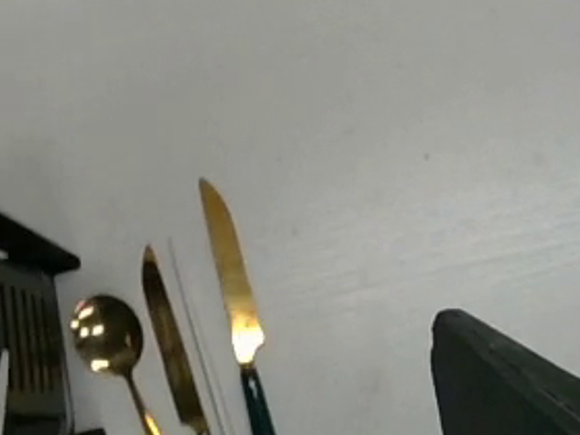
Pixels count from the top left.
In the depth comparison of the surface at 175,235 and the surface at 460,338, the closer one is the surface at 460,338.
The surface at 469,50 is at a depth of 49.0 centimetres.
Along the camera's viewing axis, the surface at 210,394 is 45.2 centimetres out.
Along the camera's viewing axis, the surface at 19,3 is 52.6 centimetres out.
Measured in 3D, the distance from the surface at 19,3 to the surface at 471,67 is 29.0 centimetres.
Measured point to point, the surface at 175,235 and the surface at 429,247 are 14.6 centimetres apart.
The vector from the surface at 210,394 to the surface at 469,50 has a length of 24.9 centimetres.
